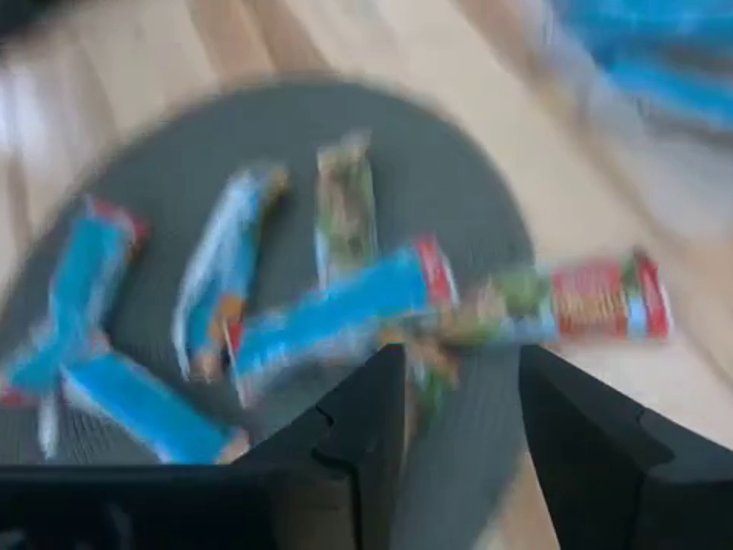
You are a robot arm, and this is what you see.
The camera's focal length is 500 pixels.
Let me know whether the spot at (280, 84) is farther from the camera than 60 cm.
[A] Yes
[B] No
=> [B] No
Nearer to camera: the spot at (338, 295), or the spot at (235, 26)?
[A] the spot at (235, 26)
[B] the spot at (338, 295)
=> [B] the spot at (338, 295)
Tell me which of the round mat located at (458, 443) and the spot at (408, 87) sits nearer to the lens.
[A] the spot at (408, 87)
[B] the round mat located at (458, 443)
=> [B] the round mat located at (458, 443)
The spot at (220, 197) nearer to the lens than the spot at (449, 194)?
[A] Yes
[B] No
=> [B] No
What distance is there between the spot at (338, 295) and the round mat located at (458, 443)?
[A] 9.6 cm
[B] 2.8 cm
[C] 1.5 cm
[D] 5.2 cm
=> [A] 9.6 cm
i need the depth for the spot at (631, 58)
[A] 26.0 cm
[B] 13.4 cm
=> [A] 26.0 cm
How much distance lies between the spot at (408, 87) and the spot at (220, 197), point to point?
[A] 14.9 cm
[B] 43.1 cm
[C] 30.2 cm
[D] 21.2 cm
=> [A] 14.9 cm
